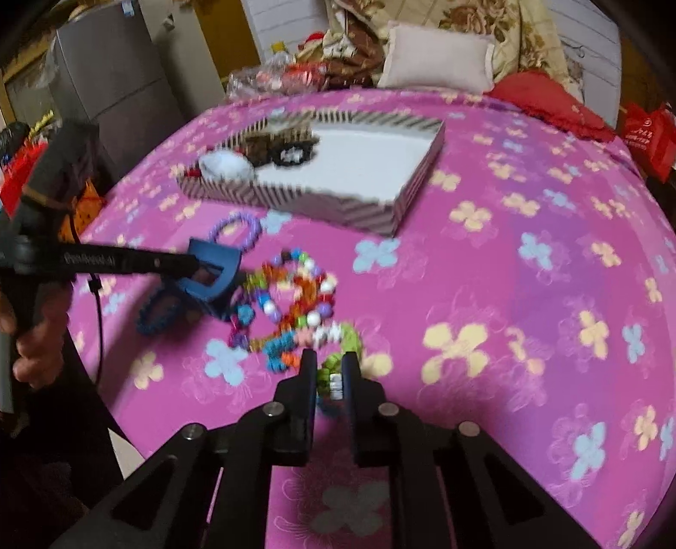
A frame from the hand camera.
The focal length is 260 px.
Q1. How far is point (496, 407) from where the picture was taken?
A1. 117mm

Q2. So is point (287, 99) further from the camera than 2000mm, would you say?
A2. no

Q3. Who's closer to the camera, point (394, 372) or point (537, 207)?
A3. point (394, 372)

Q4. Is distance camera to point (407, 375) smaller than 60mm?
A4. no

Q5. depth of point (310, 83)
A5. 795mm

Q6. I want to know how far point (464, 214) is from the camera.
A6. 222mm

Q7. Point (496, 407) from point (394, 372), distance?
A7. 68mm

